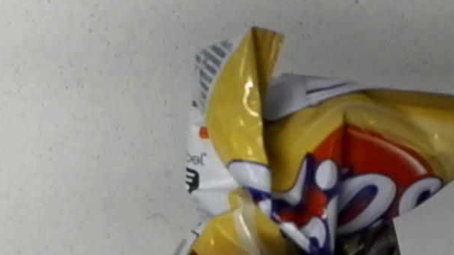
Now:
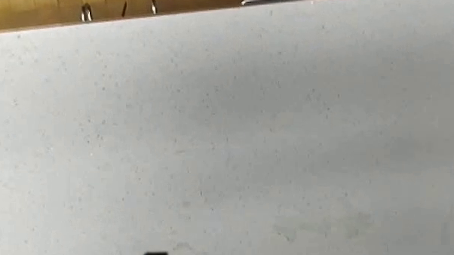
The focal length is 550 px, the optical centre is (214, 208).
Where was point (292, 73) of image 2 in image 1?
[310, 47]
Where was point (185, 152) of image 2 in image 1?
[175, 117]
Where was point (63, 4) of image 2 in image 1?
out of view
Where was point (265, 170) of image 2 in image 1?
hidden
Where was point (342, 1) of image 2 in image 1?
out of view
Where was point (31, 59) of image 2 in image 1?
out of view
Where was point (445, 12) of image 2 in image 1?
out of view
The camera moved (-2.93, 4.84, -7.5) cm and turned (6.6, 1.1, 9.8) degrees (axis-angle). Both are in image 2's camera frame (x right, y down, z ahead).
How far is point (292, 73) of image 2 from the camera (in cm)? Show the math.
In image 1: (310, 47)
Lens distortion: small
With the camera's turn undone = (310, 47) rotated by (-6.6, -1.1, -9.8) degrees = (274, 101)
Disparity in y = 101 - 73 = 28 px
Pixels from centre = 101 - 208 = -107 px
Depth = (focal length × move down - pixels from centre × move ahead) / disparity = (550 × 4.84 - (-107) × (-7.5)) / 28 = (2662 - 802.5) / 28 = 1859.5 / 28 = 66.4 cm
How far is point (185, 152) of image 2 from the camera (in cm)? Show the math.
In image 1: (175, 117)
Lens distortion: small
With the camera's turn undone = (175, 117) rotated by (-6.6, -1.1, -9.8) degrees = (156, 189)
Disparity in y = 189 - 152 = 37 px
Pixels from centre = 189 - 208 = -19 px
Depth = (focal length × move down - pixels from centre × move ahead) / disparity = (550 × 4.84 - (-19) × (-7.5)) / 37 = (2662 - 142.5) / 37 = 2519.5 / 37 = 68.1 cm
